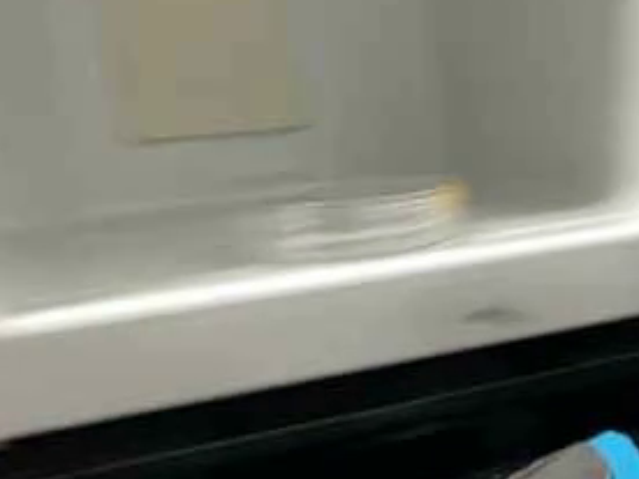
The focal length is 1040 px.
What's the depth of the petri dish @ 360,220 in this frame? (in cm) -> 36.7 centimetres
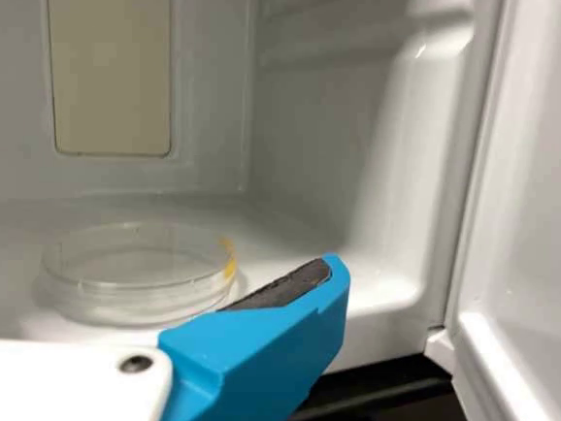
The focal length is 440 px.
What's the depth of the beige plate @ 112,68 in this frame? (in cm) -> 39.0 centimetres
